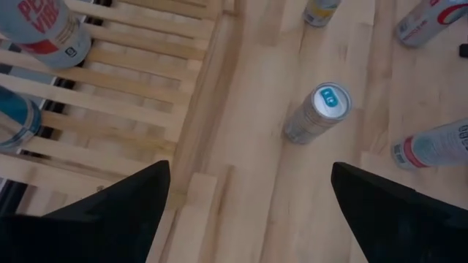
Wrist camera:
finger-to-silver Diet Coke can @ (x=434, y=148) gap (cm): 35.3
the blue-topped can @ (x=20, y=112) left/right from fingers (cm; count right as positive): -20.2
wrist-cam vertical offset from the tool axis to the blue-topped can @ (x=20, y=112) (cm; count down as positive): -0.2
TCP approach distance the blue-topped can @ (x=20, y=112) (cm): 10.4
